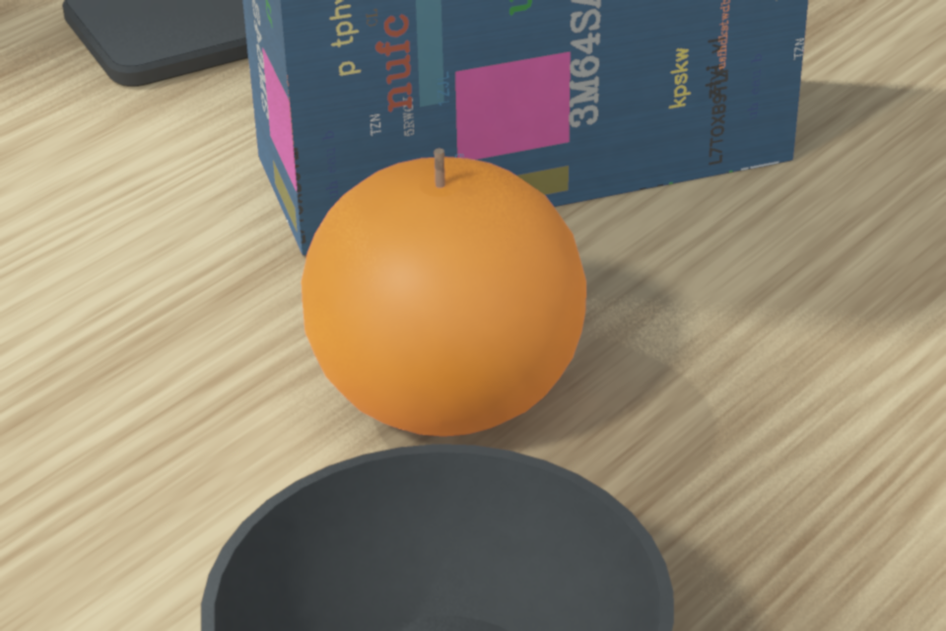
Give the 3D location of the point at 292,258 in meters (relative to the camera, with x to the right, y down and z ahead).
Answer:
(-0.055, -0.017, 0.584)

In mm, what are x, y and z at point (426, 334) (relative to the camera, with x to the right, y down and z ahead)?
(-12, 5, 472)

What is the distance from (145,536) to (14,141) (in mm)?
207

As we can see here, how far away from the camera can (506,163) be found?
58.8 centimetres

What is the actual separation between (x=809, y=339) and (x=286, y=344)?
0.15m

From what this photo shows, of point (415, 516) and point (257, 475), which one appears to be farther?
point (257, 475)

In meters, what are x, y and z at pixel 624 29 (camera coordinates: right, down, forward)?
(0.045, -0.086, 0.574)

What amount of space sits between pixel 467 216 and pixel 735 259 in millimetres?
130

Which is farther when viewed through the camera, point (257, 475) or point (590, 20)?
point (590, 20)

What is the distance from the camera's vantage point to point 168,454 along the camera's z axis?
0.51 metres

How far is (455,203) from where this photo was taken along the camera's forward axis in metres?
0.48

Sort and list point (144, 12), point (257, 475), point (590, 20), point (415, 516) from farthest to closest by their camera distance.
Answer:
point (144, 12) → point (590, 20) → point (257, 475) → point (415, 516)

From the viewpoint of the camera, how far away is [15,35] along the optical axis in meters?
0.70

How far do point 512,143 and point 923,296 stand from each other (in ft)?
0.43

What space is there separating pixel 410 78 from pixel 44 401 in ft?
0.46

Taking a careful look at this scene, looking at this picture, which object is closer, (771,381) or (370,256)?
(370,256)

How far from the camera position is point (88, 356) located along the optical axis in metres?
0.55

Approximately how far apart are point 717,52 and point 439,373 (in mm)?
170

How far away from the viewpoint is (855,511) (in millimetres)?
489

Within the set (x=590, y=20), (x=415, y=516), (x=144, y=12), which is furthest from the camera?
(x=144, y=12)

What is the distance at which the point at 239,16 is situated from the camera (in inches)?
27.34

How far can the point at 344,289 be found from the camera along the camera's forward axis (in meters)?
0.48

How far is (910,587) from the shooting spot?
467mm
